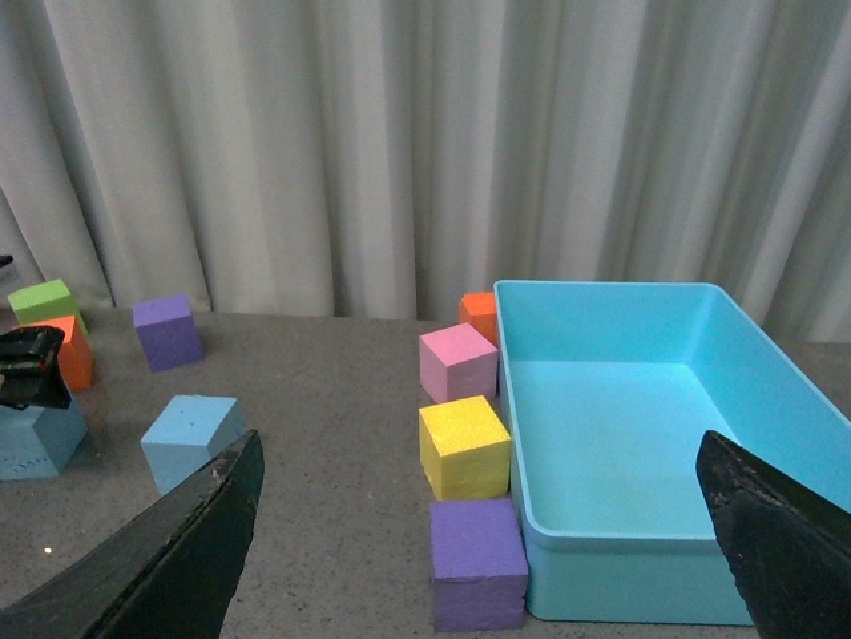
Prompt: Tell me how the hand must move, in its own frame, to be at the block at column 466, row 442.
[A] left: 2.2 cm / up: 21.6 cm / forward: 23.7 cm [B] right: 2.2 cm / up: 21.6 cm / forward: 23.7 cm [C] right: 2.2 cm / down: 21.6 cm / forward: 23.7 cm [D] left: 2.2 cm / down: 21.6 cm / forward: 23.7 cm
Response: [C] right: 2.2 cm / down: 21.6 cm / forward: 23.7 cm

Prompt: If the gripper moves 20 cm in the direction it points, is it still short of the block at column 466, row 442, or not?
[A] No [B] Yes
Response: [B] Yes

